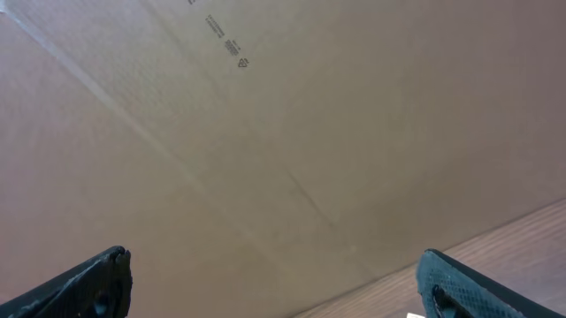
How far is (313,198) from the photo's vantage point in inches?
19.85

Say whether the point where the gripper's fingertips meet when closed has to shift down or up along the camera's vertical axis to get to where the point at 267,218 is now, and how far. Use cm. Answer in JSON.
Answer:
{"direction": "down", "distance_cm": 7.7}

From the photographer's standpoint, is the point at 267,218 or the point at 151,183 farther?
the point at 267,218

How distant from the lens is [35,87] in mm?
409

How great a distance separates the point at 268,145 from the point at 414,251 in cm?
37.6

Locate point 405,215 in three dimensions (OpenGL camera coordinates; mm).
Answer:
(230, -107, -526)

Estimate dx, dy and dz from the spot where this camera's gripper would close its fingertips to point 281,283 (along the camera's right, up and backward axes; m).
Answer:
(0.003, -0.240, -0.532)

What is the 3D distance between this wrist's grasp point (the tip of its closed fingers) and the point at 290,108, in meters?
0.34

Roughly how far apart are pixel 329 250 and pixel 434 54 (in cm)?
39.1

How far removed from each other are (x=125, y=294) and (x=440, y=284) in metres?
0.10

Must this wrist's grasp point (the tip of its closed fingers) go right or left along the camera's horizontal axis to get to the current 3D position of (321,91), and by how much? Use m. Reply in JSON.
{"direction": "right", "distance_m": 0.059}

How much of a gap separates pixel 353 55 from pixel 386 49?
0.04 meters

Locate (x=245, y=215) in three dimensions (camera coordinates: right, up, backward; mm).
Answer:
(-64, -106, -525)

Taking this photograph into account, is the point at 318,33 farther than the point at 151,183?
No

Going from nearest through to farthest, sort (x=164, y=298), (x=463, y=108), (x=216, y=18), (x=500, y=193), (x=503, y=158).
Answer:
(x=216, y=18)
(x=463, y=108)
(x=503, y=158)
(x=500, y=193)
(x=164, y=298)

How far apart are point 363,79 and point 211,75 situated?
0.697ft

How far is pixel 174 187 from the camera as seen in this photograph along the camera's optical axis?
495mm

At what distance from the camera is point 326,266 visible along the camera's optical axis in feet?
1.96

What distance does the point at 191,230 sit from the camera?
1.793 feet

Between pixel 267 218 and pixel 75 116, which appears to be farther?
pixel 267 218

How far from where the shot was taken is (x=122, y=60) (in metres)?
0.39

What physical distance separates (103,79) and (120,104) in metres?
0.04

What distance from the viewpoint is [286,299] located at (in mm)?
658

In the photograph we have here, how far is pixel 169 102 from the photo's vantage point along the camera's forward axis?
41.6cm

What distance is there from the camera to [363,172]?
47.8cm

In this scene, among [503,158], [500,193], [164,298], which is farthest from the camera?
[164,298]

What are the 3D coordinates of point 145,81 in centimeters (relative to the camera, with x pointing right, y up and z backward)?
(-19.0, 10.7, -40.3)
